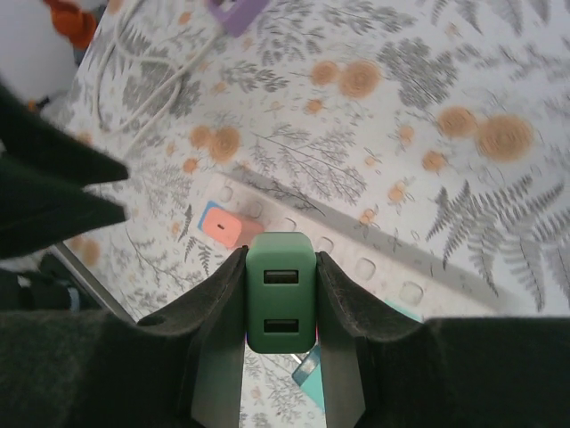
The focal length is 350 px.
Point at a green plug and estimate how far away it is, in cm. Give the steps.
Location: (280, 303)
Edges: (281, 232), (281, 353)
Size in pixels = 353 − 232 = 121 px
Real size ≈ 4.4 cm
Distance = focal length × real size / size in pixels = 350 × 4.4 / 121 = 12.7 cm
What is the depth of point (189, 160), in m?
0.449
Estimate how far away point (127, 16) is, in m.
0.553
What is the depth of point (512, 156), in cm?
28.8
